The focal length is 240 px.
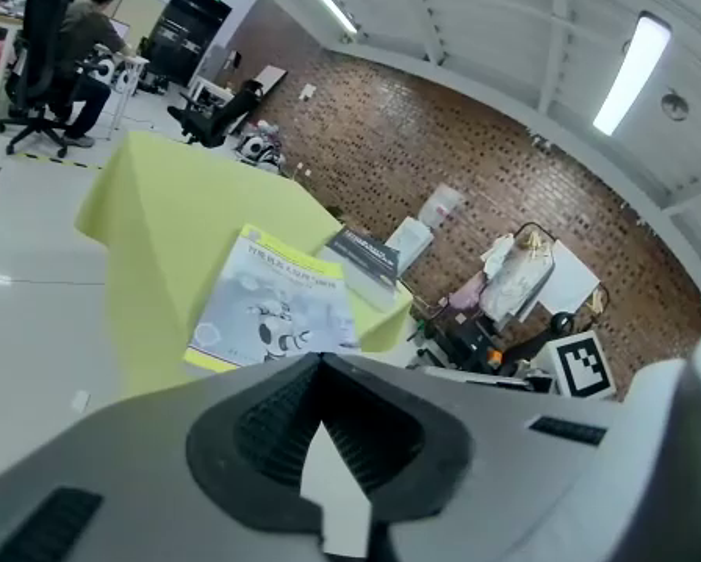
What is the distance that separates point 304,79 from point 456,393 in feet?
17.398

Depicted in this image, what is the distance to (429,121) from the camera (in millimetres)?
2727

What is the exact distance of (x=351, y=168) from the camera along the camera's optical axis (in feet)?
10.672

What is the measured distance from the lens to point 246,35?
3.373 metres

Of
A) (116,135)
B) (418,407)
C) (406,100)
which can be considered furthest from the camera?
(406,100)

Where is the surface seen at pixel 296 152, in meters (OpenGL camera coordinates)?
(-0.898, 2.226, -3.679)

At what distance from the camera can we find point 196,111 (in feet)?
5.465

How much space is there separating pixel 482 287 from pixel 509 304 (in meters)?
0.328

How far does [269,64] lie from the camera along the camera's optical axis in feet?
12.132

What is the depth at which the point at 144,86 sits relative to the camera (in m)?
2.566

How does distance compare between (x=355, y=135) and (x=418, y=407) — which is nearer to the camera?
(x=418, y=407)

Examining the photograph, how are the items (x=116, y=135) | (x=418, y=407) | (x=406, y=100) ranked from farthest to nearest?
(x=406, y=100), (x=116, y=135), (x=418, y=407)

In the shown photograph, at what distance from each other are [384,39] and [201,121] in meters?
3.336

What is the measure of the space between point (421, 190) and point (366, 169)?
0.848 m

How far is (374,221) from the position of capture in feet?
10.248

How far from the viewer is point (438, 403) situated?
0.076m

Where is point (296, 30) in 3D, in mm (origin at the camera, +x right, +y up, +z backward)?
(-968, 5419, -3408)

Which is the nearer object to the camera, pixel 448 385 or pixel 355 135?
pixel 448 385

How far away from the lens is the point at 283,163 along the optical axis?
369.9 centimetres

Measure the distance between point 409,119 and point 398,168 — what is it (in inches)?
29.39

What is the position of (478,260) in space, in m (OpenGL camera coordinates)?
(1.443, 0.197, -2.602)

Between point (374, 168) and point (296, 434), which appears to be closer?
point (296, 434)

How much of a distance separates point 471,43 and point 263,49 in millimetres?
4669
